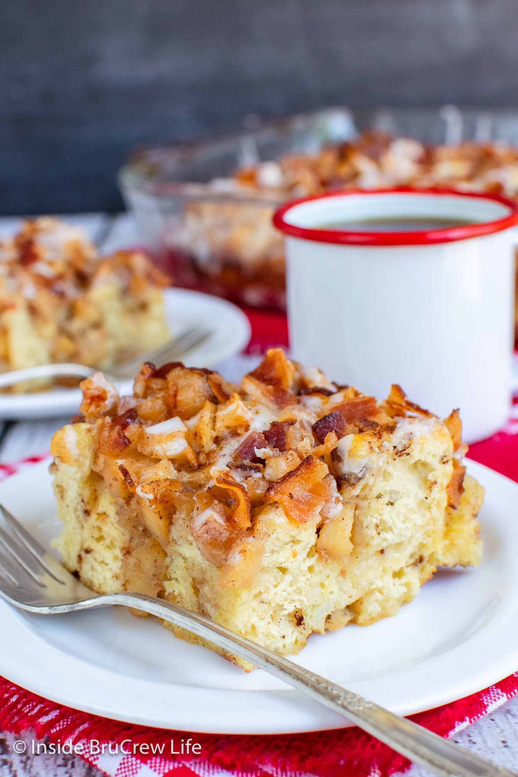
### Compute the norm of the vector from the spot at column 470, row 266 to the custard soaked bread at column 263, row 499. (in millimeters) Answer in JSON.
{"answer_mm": 132}

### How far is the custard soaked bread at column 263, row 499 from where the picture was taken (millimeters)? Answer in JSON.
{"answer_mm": 311}

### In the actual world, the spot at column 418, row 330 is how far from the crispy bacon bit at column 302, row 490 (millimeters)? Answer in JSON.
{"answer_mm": 117}

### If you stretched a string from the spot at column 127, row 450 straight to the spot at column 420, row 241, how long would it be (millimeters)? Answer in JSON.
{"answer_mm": 120}

